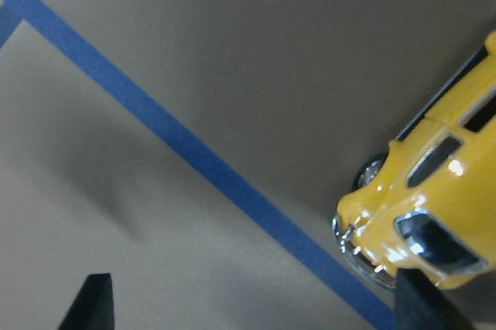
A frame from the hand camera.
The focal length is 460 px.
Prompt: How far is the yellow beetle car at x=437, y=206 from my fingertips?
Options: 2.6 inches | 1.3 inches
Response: 2.6 inches

